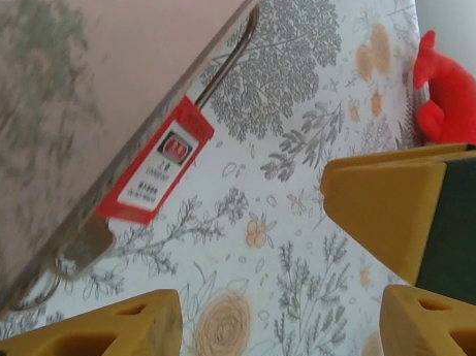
The in-plane displacement between the gripper axis and the padlock at (159, 173) amounts to 41 millimeters left and 7 millimeters up.
The side offset from the fingertips to the red toy at (453, 104) works out to 178 millimeters right.
Along where the gripper points, the separation between its tips and the red toy at (453, 104) is 328 millimeters.
The forward distance from the fingertips along the gripper's axis to the padlock at (159, 173) is 53 millimeters.
